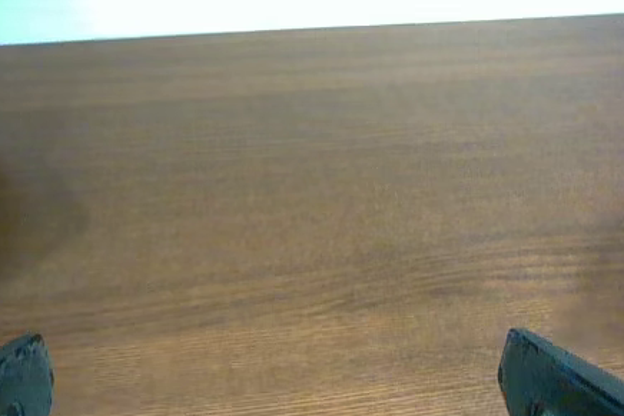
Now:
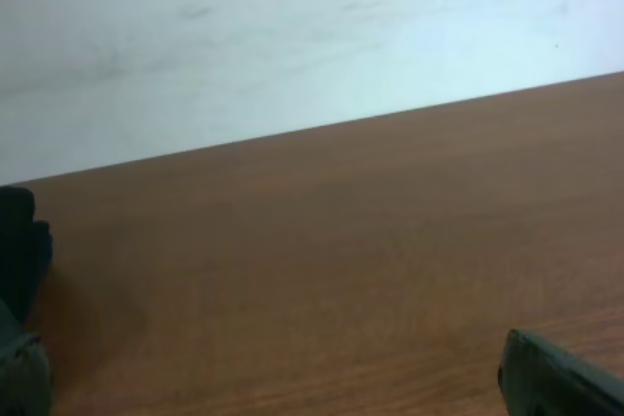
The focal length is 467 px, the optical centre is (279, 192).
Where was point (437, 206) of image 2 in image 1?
[367, 132]
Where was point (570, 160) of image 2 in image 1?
[489, 102]
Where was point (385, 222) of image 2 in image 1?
[319, 143]
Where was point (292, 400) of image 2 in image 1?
[221, 302]
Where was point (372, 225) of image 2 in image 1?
[306, 144]
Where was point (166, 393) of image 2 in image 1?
[108, 288]
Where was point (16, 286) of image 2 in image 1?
out of view
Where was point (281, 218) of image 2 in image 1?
[221, 125]
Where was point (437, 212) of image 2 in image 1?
[366, 138]
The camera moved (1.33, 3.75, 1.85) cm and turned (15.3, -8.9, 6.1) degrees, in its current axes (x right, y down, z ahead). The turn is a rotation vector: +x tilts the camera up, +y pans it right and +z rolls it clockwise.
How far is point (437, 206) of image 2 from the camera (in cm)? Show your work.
Match in image 1: (367, 132)
Lens distortion: small
With the camera's turn undone = (367, 132) rotated by (-15.3, 8.9, -6.1) degrees = (445, 244)
Shift in y = 244 - 206 = 38 px
Pixels from centre = 244 - 192 = 52 px
Depth = (focal length * move down - pixels from centre * move ahead) / shift = (467 * 3.75 - 52 * 1.85) / 38 = (1751.25 - 96.2) / 38 = 1655.05 / 38 = 43.6 cm
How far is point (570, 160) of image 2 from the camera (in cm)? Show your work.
Match in image 1: (489, 102)
Lens distortion: small
With the camera's turn undone = (489, 102) rotated by (-15.3, 8.9, -6.1) degrees = (572, 198)
Shift in y = 198 - 160 = 38 px
Pixels from centre = 198 - 192 = 6 px
Depth = (focal length * move down - pixels from centre * move ahead) / shift = (467 * 3.75 - 6 * 1.85) / 38 = (1751.25 - 11.1) / 38 = 1740.15 / 38 = 45.8 cm
